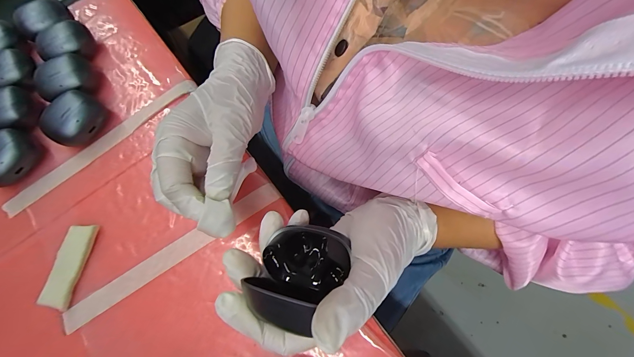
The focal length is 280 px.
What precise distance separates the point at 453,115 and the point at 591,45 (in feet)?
0.19

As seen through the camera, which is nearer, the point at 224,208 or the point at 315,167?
the point at 224,208

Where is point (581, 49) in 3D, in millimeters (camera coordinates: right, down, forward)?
(78, -38, 82)

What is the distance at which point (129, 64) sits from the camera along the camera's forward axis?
326 millimetres

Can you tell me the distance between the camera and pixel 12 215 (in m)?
0.27

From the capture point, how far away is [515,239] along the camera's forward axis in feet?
0.62

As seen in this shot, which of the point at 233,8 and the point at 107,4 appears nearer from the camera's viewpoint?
the point at 233,8

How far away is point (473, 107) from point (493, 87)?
0.042 ft

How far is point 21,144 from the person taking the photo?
27.0 centimetres

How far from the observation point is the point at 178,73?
1.043 ft

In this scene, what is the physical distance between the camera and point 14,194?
0.905ft

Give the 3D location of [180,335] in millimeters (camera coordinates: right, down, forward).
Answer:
(-112, 129, 228)

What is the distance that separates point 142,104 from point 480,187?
0.33 metres

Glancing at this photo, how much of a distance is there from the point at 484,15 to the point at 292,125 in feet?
0.45

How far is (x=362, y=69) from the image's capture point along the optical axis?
0.17 metres

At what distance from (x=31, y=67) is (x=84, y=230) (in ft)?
0.70

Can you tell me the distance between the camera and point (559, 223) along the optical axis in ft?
0.39

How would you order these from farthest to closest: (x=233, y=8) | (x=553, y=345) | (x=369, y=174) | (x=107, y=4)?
1. (x=553, y=345)
2. (x=107, y=4)
3. (x=233, y=8)
4. (x=369, y=174)

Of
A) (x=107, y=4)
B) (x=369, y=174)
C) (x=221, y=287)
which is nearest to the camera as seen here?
(x=369, y=174)

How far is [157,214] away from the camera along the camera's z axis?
26.2 cm

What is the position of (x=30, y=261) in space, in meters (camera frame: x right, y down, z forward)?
(-0.269, 0.077, 0.260)

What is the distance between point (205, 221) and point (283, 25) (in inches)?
5.13

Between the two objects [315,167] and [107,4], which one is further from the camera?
[107,4]
